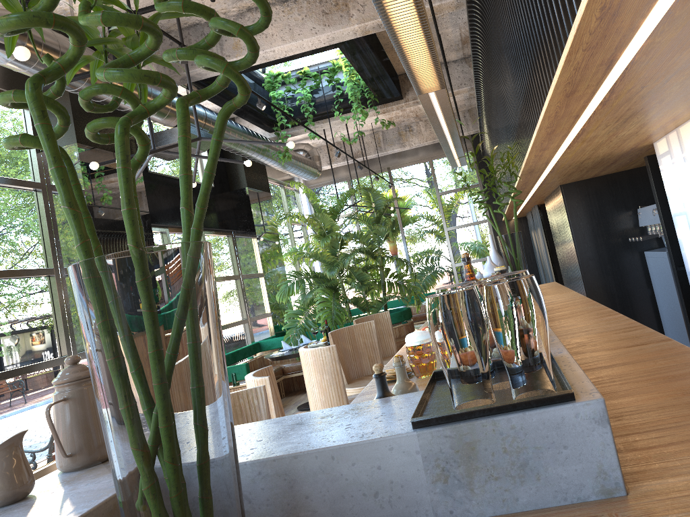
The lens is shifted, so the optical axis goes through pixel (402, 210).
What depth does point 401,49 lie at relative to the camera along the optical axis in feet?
7.77

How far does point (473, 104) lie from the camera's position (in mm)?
12224

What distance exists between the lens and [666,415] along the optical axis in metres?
1.26

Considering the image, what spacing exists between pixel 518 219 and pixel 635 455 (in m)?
12.0

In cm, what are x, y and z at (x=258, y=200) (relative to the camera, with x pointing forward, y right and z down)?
(993, -238, -16)

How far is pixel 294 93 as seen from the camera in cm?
929

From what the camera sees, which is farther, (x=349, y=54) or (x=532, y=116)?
(x=349, y=54)

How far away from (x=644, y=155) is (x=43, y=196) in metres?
5.60

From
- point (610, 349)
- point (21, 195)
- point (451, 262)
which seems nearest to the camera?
point (610, 349)

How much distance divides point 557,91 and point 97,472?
198 cm

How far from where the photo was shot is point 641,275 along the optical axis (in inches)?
261

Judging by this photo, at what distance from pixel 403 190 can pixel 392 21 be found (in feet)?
37.6

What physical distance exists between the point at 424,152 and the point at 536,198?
5.47 meters

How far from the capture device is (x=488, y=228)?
13.2 m

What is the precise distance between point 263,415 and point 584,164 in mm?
3733

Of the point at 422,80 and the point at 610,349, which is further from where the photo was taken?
the point at 422,80

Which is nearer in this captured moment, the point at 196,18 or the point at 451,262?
the point at 196,18

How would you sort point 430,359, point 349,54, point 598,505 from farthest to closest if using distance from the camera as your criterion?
1. point 349,54
2. point 430,359
3. point 598,505

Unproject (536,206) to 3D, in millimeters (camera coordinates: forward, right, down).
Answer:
(9606, 2151, -70)

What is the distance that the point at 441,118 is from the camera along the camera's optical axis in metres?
3.64

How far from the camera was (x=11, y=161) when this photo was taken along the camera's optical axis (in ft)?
17.7

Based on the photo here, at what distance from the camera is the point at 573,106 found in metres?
2.73

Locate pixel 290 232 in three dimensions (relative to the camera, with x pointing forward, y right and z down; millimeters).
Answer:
(12511, -2327, 458)
